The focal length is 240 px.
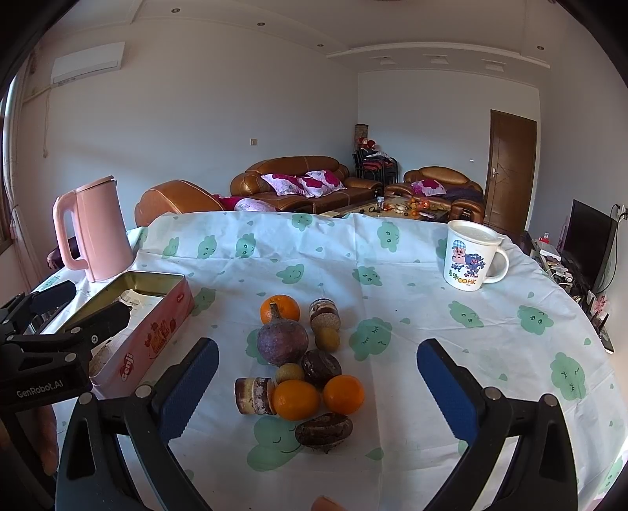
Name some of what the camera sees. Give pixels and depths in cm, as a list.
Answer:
- white cartoon mug [471, 256]: 31.5 cm
- big purple fruit [282, 341]: 21.2 cm

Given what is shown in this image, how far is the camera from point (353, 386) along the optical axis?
175 millimetres

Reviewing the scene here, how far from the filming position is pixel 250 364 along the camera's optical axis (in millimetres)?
230

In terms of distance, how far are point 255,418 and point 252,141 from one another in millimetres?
3150

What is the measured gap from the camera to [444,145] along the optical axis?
334.5 centimetres

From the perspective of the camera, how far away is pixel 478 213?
105.56 inches

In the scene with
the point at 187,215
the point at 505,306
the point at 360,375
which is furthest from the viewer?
the point at 187,215

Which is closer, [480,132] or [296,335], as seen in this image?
[296,335]

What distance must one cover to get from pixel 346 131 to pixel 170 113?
3.192 metres

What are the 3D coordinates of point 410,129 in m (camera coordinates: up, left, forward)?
(2.553, -1.694, 3.597)

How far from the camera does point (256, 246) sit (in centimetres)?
46.8

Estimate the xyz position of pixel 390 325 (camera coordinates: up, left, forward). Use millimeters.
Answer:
(-66, -89, 277)

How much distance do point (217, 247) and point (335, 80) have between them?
14.539ft

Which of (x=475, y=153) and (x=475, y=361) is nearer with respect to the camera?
(x=475, y=361)

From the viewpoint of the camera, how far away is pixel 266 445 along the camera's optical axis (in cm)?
15.2

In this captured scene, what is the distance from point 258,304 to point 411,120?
180.14 inches

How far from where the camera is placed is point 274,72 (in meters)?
2.460

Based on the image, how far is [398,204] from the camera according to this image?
7.130 ft
